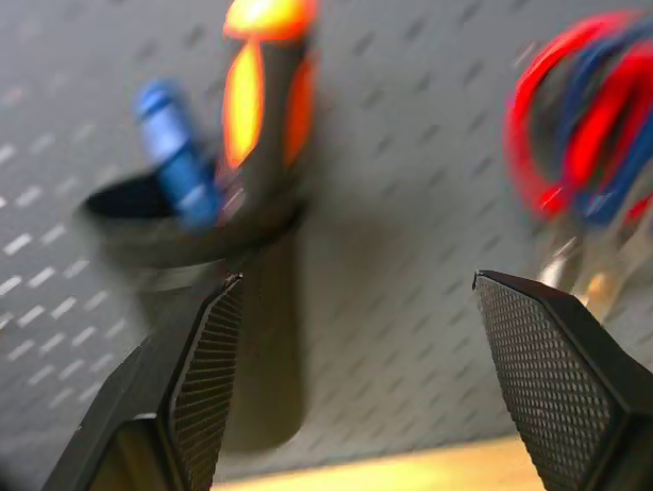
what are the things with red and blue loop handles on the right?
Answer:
scissors
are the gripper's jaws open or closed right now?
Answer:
they're open, with a wide gap between them.
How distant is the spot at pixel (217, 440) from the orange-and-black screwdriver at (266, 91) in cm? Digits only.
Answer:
9.3
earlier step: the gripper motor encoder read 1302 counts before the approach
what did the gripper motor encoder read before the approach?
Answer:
it read 1302 counts.
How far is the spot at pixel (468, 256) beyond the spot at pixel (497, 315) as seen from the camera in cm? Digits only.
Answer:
14.9
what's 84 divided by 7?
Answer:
it's 12
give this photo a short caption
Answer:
gripper facing tools on a grey patterned panel
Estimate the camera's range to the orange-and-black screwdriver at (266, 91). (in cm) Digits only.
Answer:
12.2
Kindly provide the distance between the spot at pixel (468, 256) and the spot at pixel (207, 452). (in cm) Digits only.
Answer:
20.4
